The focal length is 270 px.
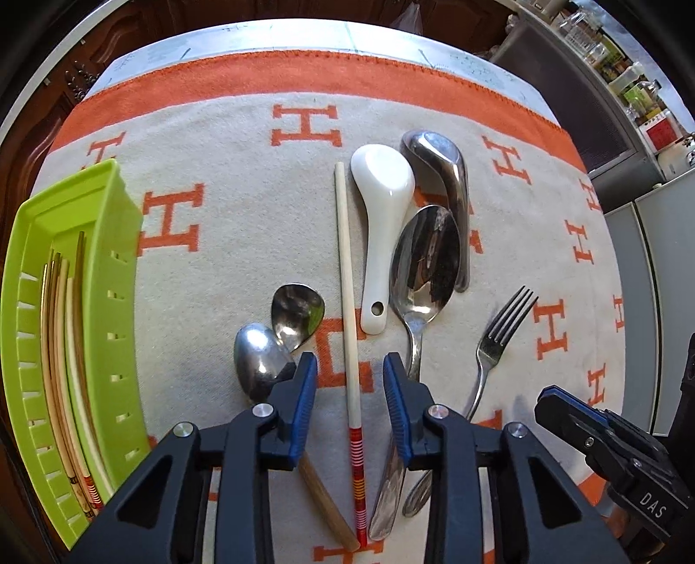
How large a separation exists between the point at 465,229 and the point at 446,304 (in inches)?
1.88

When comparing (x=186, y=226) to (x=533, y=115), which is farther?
(x=533, y=115)

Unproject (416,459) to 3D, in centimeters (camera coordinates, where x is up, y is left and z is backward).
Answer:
(-4.7, -2.0, -6.3)

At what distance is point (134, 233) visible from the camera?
0.118 metres

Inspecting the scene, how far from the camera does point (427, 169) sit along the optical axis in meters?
0.158

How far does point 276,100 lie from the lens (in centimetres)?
15.4

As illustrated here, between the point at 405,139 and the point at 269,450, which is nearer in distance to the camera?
the point at 269,450

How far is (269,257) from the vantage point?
0.136 m

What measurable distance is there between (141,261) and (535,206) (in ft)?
0.970

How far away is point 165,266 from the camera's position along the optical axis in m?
0.124

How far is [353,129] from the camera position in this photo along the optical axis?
15.9 cm

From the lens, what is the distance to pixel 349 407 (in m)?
0.129

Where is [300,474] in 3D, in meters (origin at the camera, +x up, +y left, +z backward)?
(-0.097, 0.024, -0.119)

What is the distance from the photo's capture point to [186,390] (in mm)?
116

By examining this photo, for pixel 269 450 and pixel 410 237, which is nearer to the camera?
pixel 269 450

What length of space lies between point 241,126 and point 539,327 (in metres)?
0.257

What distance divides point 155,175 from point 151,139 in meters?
0.040
